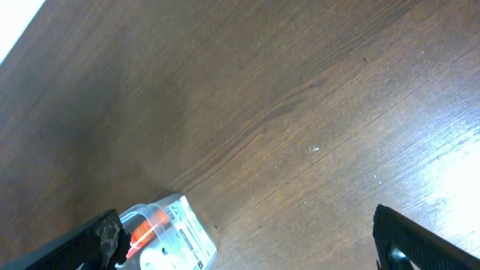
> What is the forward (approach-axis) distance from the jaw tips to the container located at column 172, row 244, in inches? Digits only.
5.3
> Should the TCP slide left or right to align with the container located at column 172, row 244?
left
